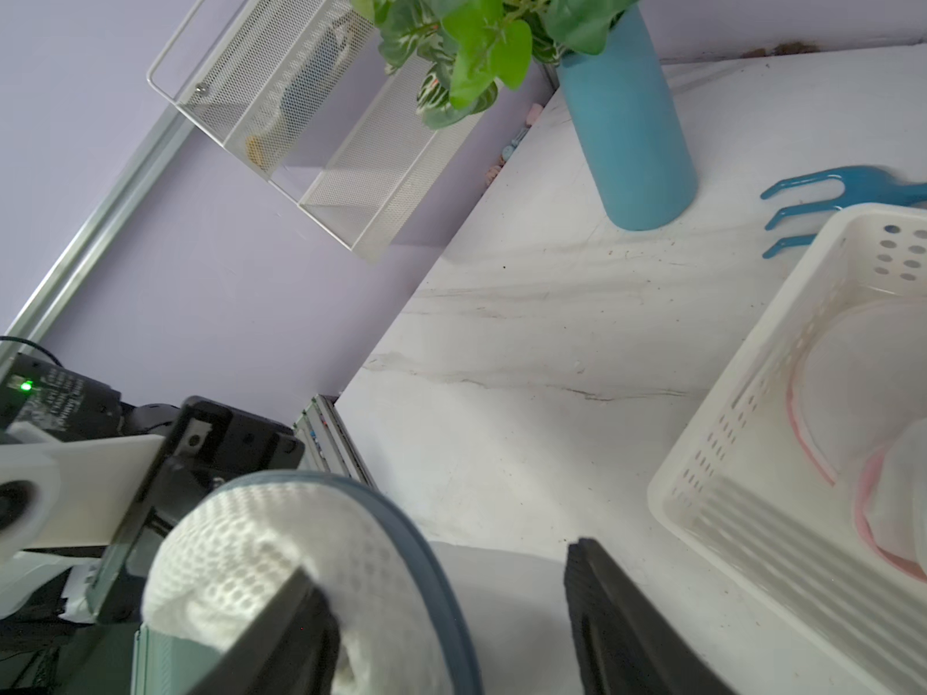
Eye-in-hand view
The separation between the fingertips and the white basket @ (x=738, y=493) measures 32.3 cm.
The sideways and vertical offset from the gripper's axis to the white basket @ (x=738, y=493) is 22.8 cm right and 15.5 cm down.
